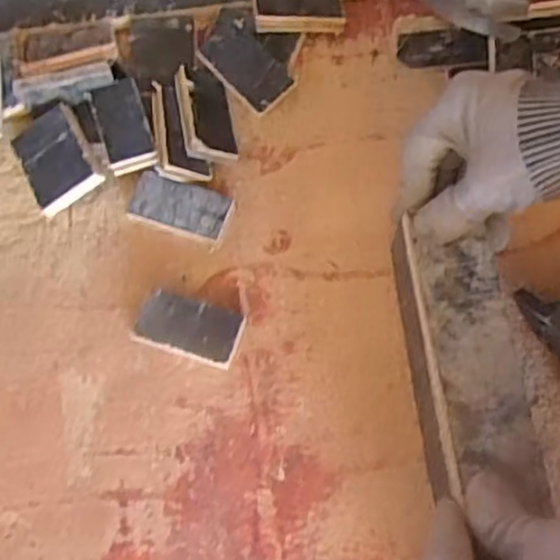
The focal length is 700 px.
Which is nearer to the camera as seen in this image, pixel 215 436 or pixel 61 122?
pixel 215 436

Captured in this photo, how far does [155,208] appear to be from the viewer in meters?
0.483

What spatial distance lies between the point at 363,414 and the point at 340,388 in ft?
0.071

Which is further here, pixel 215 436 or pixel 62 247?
pixel 62 247

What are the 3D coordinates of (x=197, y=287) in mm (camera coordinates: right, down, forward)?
(-55, 5, 477)

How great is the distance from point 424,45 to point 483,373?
254mm

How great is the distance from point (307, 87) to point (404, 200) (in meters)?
0.153

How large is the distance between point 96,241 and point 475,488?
29.6cm

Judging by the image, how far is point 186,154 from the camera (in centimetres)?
48.6

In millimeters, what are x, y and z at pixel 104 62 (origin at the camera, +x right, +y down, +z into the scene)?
(-124, -154, 501)

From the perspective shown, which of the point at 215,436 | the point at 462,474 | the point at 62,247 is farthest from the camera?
the point at 62,247

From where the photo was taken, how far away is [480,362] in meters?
0.389

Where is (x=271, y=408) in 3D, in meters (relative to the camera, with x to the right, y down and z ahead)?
(-0.005, 0.081, 0.445)

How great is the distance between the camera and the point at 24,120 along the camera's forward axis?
1.714ft

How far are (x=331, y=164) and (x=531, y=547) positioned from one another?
0.289m

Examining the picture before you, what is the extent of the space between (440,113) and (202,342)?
20.3cm

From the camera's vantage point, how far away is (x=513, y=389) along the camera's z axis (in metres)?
0.384

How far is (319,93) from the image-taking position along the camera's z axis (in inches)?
20.63

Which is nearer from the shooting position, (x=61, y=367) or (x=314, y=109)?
(x=61, y=367)

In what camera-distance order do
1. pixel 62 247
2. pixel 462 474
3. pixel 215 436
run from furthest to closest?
pixel 62 247, pixel 215 436, pixel 462 474

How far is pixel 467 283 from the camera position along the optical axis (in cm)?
40.5

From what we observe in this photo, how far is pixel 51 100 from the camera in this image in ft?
1.657

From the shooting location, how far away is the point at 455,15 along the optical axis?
1.558ft
